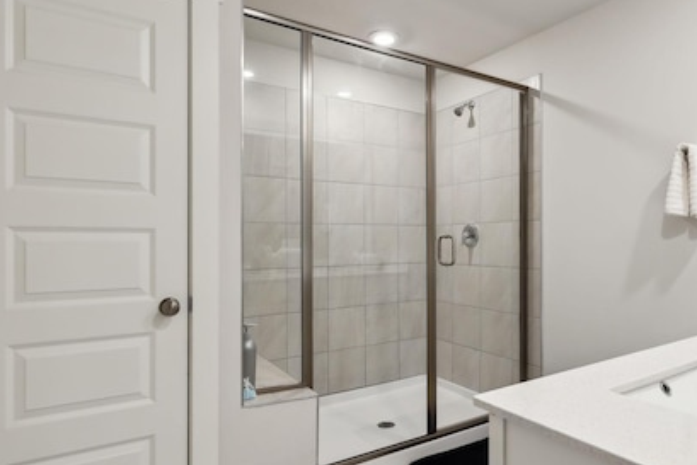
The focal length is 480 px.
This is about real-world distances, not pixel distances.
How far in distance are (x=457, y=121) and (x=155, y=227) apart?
2.10 meters

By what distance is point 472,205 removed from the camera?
3.11 meters

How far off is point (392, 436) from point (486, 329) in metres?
0.97

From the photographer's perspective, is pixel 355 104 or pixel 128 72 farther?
pixel 355 104

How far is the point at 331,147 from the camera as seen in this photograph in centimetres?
313

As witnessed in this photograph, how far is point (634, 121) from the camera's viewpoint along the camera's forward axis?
238cm

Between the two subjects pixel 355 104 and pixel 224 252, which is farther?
pixel 355 104

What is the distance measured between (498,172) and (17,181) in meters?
2.53

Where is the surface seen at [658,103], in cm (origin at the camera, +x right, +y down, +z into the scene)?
(159, -66, 227)

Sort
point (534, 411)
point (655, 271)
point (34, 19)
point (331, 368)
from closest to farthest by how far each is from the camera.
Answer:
point (534, 411)
point (34, 19)
point (655, 271)
point (331, 368)

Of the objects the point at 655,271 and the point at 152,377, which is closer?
the point at 152,377

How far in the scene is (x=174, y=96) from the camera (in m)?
1.76

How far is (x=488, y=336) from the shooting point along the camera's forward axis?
10.2 ft

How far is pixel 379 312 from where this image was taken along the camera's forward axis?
3.30 metres

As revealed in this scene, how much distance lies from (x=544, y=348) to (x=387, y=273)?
1.14 meters

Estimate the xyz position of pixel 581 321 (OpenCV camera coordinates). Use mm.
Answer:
(1391, 527, 2659)

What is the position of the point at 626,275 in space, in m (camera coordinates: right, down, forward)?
(1.51, 0.23, 2.41)

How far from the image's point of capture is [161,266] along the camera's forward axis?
173cm

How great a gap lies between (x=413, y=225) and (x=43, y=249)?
6.29 ft

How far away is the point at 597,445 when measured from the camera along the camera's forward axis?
2.20ft

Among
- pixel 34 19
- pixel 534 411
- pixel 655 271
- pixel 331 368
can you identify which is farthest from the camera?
pixel 331 368

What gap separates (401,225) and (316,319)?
819 millimetres

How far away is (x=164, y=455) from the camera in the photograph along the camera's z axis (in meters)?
1.72
